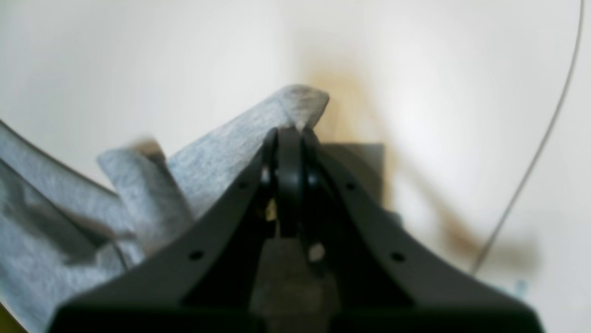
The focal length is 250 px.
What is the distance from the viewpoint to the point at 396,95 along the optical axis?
4.03 inches

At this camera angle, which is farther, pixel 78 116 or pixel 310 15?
pixel 78 116

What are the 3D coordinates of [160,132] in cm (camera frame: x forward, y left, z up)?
(13.3, 7.1, 1.8)

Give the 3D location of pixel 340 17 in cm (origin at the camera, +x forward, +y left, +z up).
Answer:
(10.2, -1.8, 6.0)

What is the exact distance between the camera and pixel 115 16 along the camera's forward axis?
5.03 inches

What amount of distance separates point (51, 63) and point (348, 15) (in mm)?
169

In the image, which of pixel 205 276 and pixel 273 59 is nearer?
pixel 205 276

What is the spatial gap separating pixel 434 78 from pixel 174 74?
0.118 m

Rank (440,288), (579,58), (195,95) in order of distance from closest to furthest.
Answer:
(440,288)
(579,58)
(195,95)

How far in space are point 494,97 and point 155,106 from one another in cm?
15.2

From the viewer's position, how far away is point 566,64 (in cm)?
8.6

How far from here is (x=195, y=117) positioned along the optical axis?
125mm

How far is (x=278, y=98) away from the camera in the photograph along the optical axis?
4.46 inches

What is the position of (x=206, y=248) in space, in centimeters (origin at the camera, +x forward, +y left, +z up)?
(6.0, 2.2, -1.9)

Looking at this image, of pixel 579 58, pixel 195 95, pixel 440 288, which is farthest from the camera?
pixel 195 95

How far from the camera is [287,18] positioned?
0.350 feet

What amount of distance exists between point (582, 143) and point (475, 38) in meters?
0.055

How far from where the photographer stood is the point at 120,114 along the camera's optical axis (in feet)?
0.457

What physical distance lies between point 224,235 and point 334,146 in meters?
0.066

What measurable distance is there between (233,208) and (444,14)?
0.335 feet

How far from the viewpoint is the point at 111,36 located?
5.17 inches

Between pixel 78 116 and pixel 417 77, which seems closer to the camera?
pixel 417 77

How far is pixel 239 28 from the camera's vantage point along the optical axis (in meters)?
0.113
